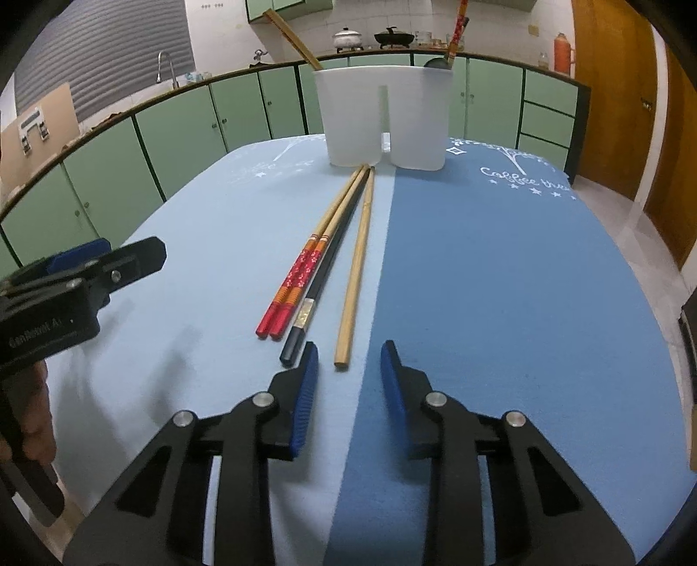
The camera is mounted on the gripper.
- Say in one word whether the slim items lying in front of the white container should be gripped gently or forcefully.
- Gently
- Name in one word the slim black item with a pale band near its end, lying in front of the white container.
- Chopstick
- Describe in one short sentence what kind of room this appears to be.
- It appears to be a kitchen with green cabinets along the walls.
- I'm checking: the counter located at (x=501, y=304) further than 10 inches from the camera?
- nope
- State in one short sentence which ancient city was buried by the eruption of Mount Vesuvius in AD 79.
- The Roman city of Pompeii was buried by the eruption.
